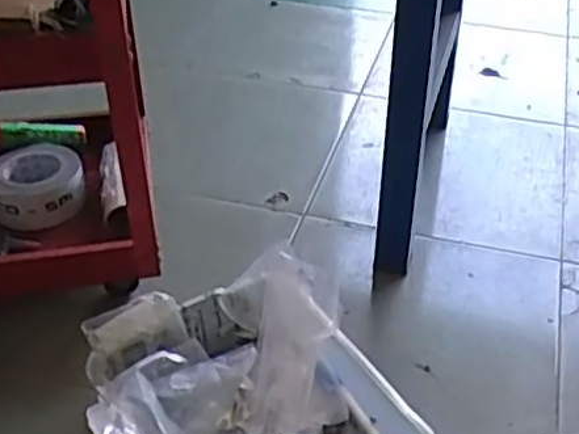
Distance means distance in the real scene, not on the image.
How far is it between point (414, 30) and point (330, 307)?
1.255 ft

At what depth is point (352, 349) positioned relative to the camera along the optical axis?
94.6 centimetres

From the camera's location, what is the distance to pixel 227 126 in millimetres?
1523

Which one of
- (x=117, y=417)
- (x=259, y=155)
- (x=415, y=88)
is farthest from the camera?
(x=259, y=155)

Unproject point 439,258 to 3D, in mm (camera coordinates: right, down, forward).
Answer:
(228, 64, 1195)

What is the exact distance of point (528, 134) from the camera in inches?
58.07

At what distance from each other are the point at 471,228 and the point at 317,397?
448 mm

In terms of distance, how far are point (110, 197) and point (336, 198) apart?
0.378m

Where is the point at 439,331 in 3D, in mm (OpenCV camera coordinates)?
(206, 157, 1081)

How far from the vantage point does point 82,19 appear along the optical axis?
858 mm

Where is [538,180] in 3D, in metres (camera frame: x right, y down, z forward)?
(0.436, -0.064, 1.354)

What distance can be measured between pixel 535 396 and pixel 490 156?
551mm

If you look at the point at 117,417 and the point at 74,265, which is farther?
the point at 74,265

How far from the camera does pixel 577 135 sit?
1.481m

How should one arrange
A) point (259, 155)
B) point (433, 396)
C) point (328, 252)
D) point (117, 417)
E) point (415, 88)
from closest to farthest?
point (117, 417), point (433, 396), point (415, 88), point (328, 252), point (259, 155)

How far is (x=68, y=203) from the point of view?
3.771 ft

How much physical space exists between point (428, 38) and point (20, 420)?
0.701 m

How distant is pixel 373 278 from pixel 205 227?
1.080 feet

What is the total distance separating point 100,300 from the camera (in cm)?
111.7

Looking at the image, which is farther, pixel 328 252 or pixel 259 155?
pixel 259 155

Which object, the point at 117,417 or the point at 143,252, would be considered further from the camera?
the point at 143,252

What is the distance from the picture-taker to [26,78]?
88.5cm

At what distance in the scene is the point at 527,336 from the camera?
3.488 feet
